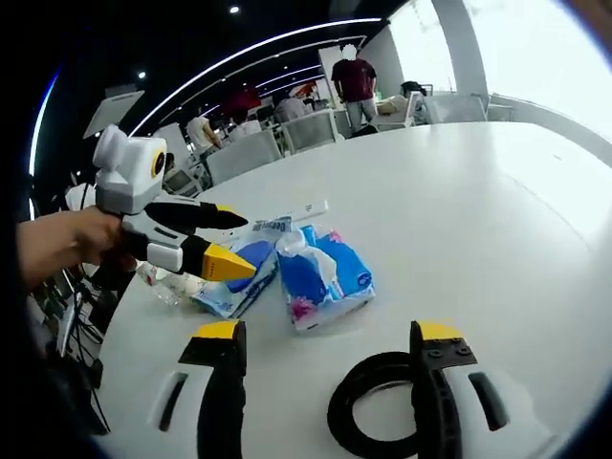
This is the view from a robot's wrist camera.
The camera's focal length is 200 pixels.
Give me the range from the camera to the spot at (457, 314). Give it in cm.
~17.6cm.
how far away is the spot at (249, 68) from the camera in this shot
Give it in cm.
~359.2cm.
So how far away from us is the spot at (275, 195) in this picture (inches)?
~22.5in.
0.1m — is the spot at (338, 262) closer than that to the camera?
No.
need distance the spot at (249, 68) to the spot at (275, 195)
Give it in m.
~5.379m.
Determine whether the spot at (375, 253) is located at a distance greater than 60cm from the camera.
No.
